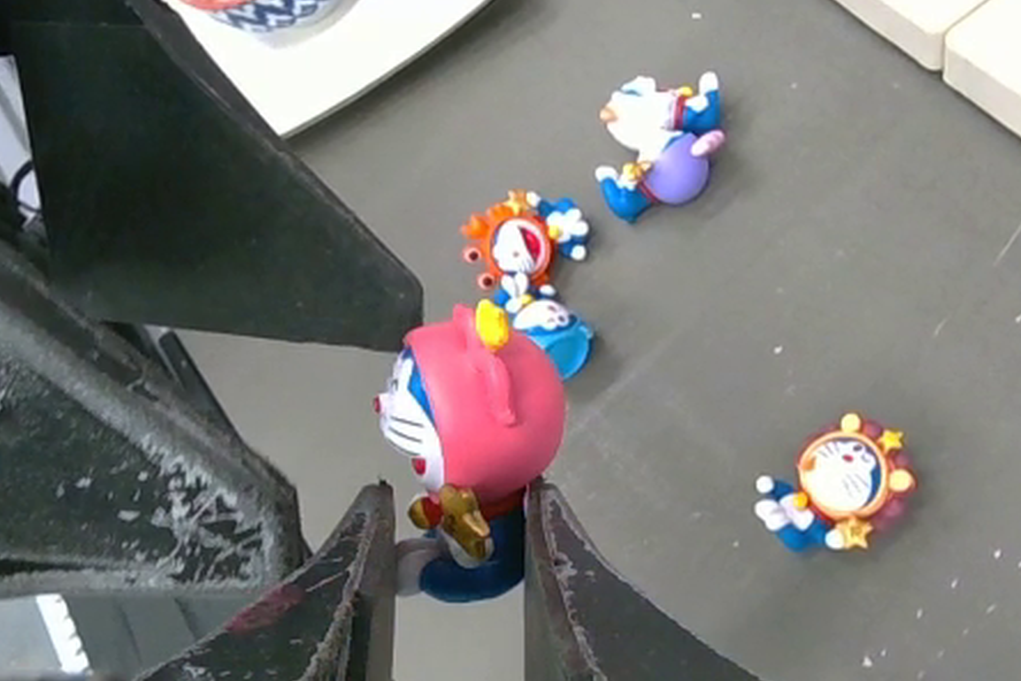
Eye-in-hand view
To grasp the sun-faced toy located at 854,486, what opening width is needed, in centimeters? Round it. Probably around 3 centimeters.
